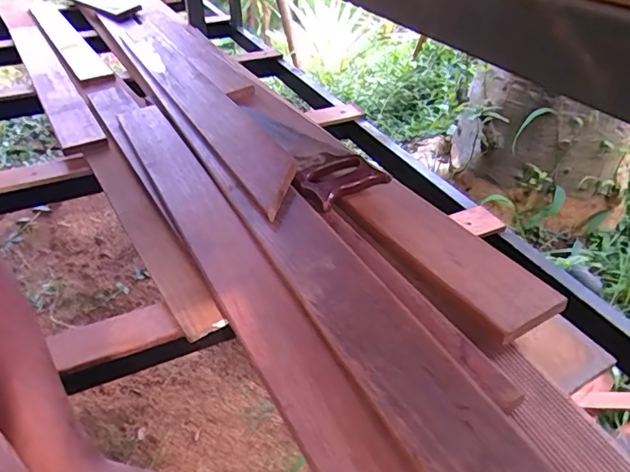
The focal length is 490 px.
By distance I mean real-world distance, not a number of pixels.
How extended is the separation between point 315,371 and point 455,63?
2378 mm

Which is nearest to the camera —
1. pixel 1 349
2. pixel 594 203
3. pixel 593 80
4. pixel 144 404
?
pixel 593 80

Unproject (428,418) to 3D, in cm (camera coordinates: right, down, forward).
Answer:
(10.1, 16.2, 43.6)

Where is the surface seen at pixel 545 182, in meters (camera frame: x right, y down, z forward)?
(0.760, -0.175, 1.616)

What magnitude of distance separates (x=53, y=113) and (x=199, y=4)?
90.8cm

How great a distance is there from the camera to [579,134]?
1548 millimetres

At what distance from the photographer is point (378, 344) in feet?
1.631

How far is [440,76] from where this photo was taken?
105.05 inches

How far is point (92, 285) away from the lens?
1803mm

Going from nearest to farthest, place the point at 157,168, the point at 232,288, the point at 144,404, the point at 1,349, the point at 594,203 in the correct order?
1. the point at 1,349
2. the point at 232,288
3. the point at 157,168
4. the point at 144,404
5. the point at 594,203

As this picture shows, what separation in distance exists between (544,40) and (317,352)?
1.192 ft

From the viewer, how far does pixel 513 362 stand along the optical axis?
513 mm

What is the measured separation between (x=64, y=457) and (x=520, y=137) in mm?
1531

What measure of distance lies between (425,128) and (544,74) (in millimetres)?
2101

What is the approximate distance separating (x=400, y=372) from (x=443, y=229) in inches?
9.05

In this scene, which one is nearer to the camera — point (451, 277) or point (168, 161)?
point (451, 277)

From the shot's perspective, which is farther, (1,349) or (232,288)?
(232,288)

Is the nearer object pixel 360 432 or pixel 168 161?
pixel 360 432

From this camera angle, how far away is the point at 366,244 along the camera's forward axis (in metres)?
0.642

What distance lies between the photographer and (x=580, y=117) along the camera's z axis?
56.31 inches

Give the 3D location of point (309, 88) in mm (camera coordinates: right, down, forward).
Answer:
(-14, -400, 1334)

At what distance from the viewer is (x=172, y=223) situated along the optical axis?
2.464 feet

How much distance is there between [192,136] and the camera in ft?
3.000
